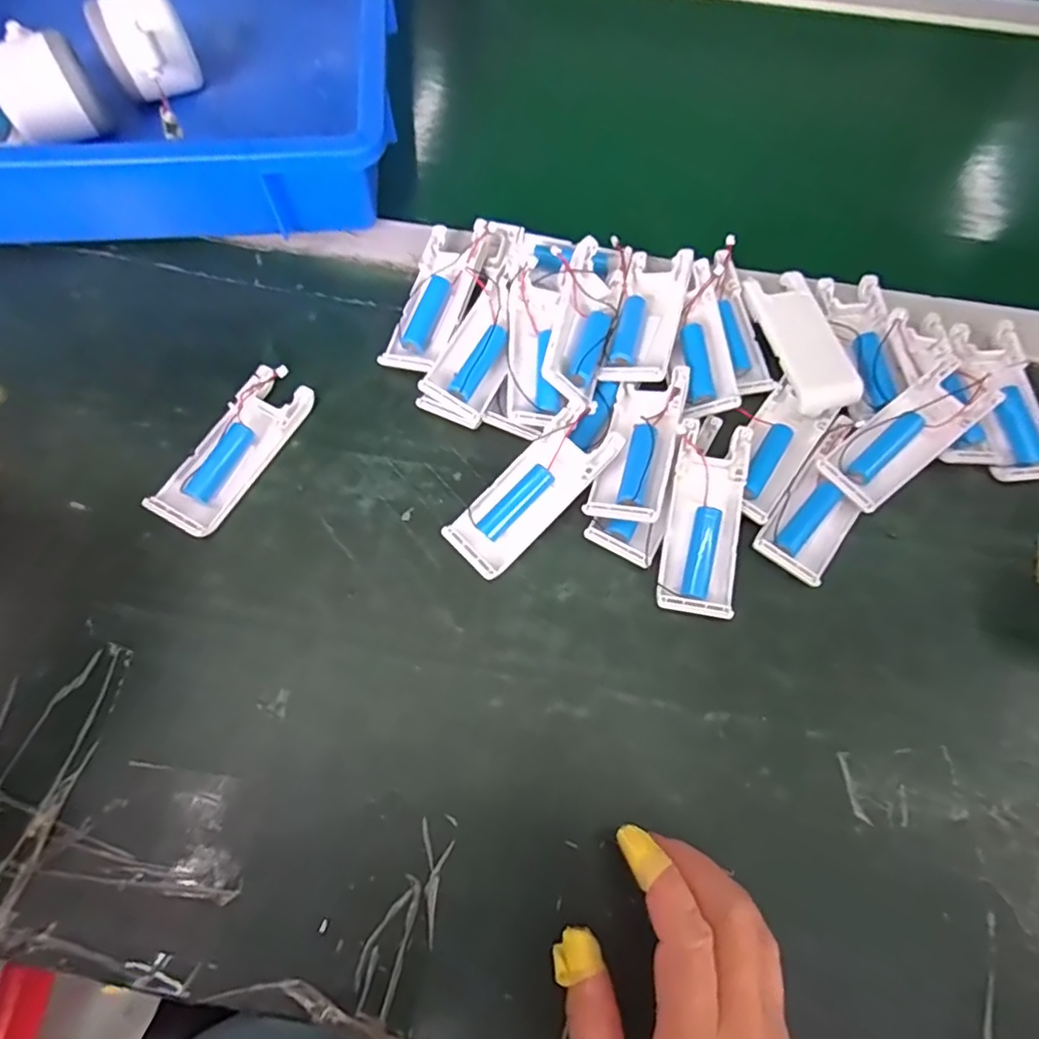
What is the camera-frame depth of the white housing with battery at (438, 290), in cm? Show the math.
Opposite edges: (464, 232), (405, 370)
True size across the view ≈ 9.5 cm
Size in the image = sqrt((464 - 405)^2 + (370 - 232)^2) = 150 px
Focal length ≈ 620 px
Depth = focal length * true size / size in the image = 620 * 9.5 / 150 = 39.3 cm
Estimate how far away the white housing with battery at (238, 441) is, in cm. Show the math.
Opposite edges: (287, 369), (160, 517)
True size across the view ≈ 11.2 cm
Size in the image = sqrt((287 - 160)^2 + (517 - 369)^2) = 195 px
Depth = focal length * true size / size in the image = 620 * 11.2 / 195 = 35.6 cm
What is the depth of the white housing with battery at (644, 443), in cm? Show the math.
Opposite edges: (678, 365), (633, 520)
True size across the view ≈ 9.0 cm
Size in the image = sqrt((678 - 633)^2 + (520 - 365)^2) = 161 px
Depth = focal length * true size / size in the image = 620 * 9.0 / 161 = 34.7 cm
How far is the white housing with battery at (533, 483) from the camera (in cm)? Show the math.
Opposite edges: (472, 567), (614, 430)
True size across the view ≈ 10.9 cm
Size in the image = sqrt((614 - 472)^2 + (567 - 430)^2) = 197 px
Depth = focal length * true size / size in the image = 620 * 10.9 / 197 = 34.3 cm
